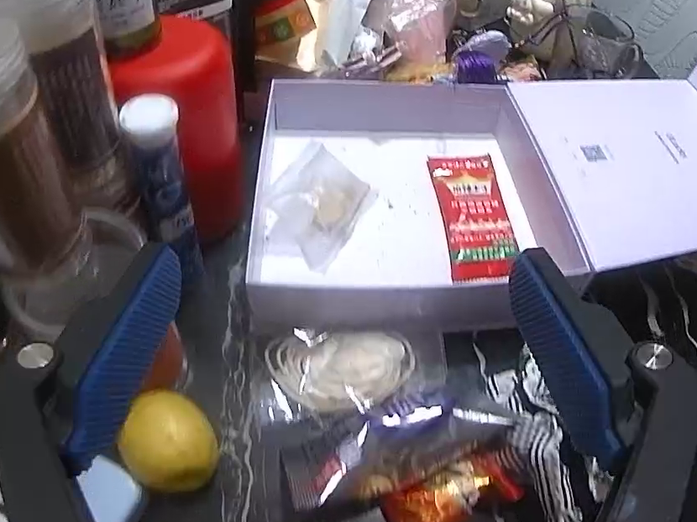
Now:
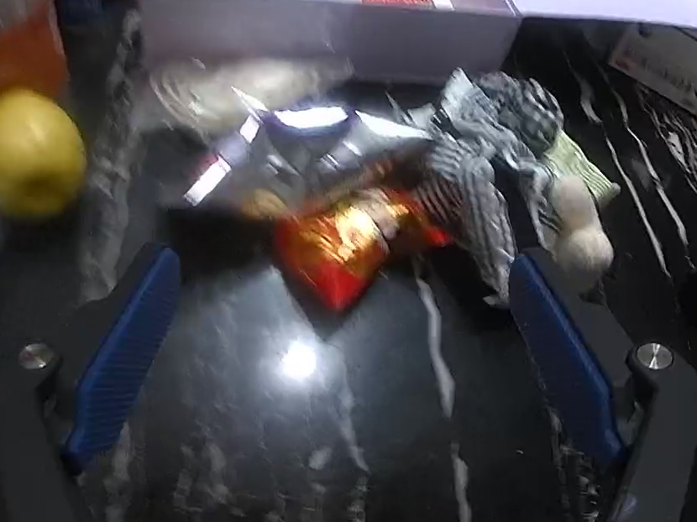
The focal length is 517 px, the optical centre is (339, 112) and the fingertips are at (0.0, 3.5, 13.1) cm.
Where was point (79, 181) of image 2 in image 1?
[215, 463]
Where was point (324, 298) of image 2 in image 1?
out of view
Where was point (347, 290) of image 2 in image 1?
out of view
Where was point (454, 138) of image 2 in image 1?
[531, 416]
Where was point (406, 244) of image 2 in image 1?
[487, 500]
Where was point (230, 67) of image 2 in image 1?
[334, 345]
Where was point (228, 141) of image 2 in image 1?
[343, 443]
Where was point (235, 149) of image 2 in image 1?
[350, 453]
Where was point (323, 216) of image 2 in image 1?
[423, 490]
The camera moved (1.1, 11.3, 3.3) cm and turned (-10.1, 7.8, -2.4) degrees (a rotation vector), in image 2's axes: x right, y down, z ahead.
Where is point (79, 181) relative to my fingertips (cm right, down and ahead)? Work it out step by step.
Same point in image 1: (215, 463)
Lens distortion: too large to triangulate
Depth ≈ 20.8 cm
Right of the camera ≈ -11.6 cm
Down from the camera ≈ 3.1 cm
From the fingertips = (right, down, depth) − fingertips = (-11.6, 3.1, 20.8) − (0.0, 3.5, 13.1) = (-11.6, -0.4, 7.7) cm
Between the fingers? no
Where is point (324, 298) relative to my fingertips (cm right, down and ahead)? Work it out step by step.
Same point in image 1: out of view, so can't triangulate
Depth ≈ 19.4 cm
Right of the camera ≈ -0.6 cm
Down from the camera ≈ 7.3 cm
From the fingertips = (right, down, depth) − fingertips = (-0.6, 7.3, 19.4) − (0.0, 3.5, 13.1) = (-0.6, 3.8, 6.3) cm
Between the fingers? no
